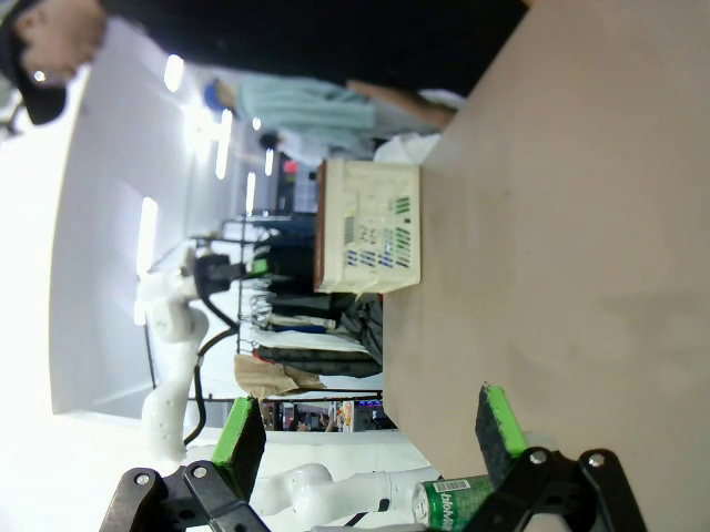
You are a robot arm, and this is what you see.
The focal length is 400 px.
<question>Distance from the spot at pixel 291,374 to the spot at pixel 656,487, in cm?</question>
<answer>roughly 205 cm</answer>
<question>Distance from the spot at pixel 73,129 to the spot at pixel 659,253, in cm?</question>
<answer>roughly 287 cm</answer>
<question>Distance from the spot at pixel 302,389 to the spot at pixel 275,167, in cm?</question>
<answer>roughly 340 cm</answer>
